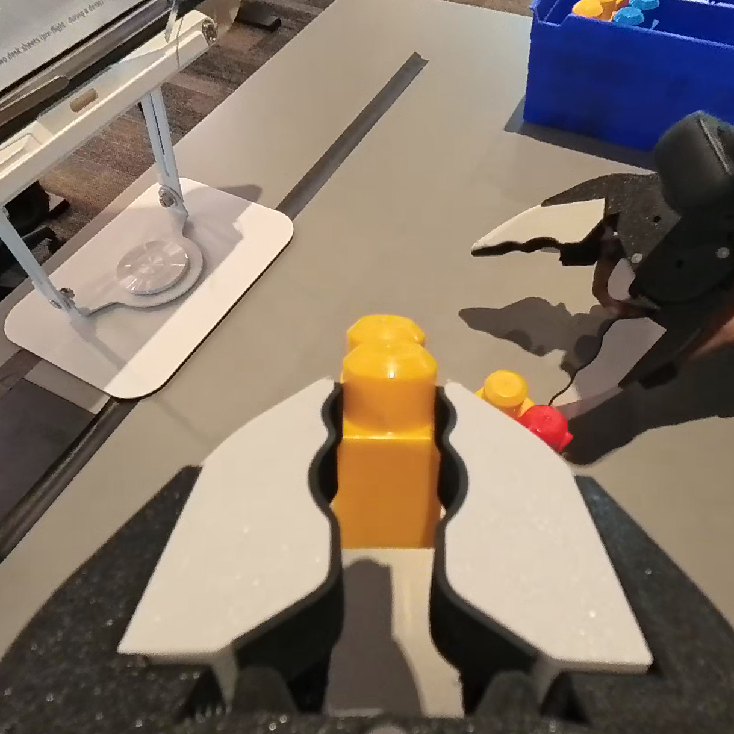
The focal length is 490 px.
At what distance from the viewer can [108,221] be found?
50.1 centimetres

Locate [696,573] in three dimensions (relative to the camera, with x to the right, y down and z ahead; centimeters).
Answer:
(20.3, 12.9, 27.4)

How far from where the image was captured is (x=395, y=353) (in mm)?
131

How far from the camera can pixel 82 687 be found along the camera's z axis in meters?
0.056

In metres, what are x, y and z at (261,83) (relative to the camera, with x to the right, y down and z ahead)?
(-0.121, -0.322, 0.623)

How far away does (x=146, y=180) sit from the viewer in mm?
533

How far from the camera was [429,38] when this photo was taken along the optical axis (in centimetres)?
65.6

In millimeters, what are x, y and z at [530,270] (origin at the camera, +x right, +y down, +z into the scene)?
(143, -79, 426)

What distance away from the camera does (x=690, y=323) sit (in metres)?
0.269

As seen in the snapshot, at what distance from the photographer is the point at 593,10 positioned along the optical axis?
0.461 meters

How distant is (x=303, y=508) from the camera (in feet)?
0.271

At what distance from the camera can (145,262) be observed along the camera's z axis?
0.448 m

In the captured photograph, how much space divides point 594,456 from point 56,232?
1.801 meters
